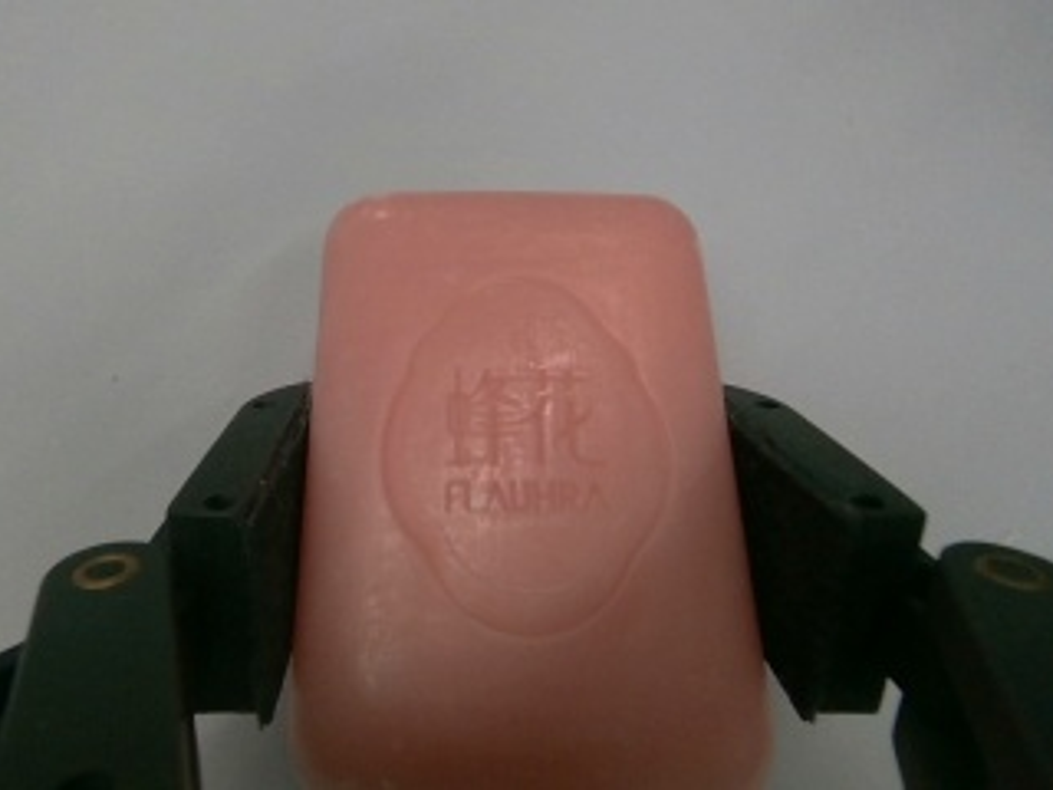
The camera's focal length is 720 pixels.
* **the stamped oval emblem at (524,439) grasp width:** 0.031 m
